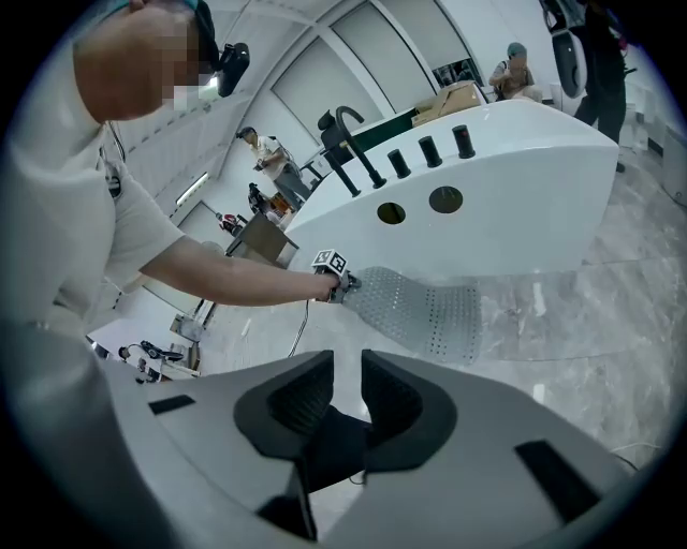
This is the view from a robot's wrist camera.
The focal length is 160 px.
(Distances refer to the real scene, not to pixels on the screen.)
[request] dist point [272, 132] to point [219, 355]?
[reply] Measured in 3D, the distance from point [272, 132] to point [219, 355] is 4.70 m.
[request] Compute the depth of point [216, 178] in camera coordinates.
[reply] The camera is separated from point [216, 178] by 4.14 m.
[request] What depth would a depth sensor at the camera report for point [224, 181]?
[reply] The camera's distance to point [224, 181] comes out to 4.28 m.
[request] Tell me the distance from the viewpoint to point [345, 364].
[reply] Point [345, 364] has a depth from the camera of 0.85 m.
[request] Which is the more distant of point [219, 355] and point [483, 341]?
[reply] Of point [219, 355] and point [483, 341], the one farther from the camera is point [219, 355].
[request] Are the camera and point [272, 132] less than 2 m apart?
[reply] no
[request] depth of point [259, 144]
[reply] The camera is separated from point [259, 144] by 1.78 m.
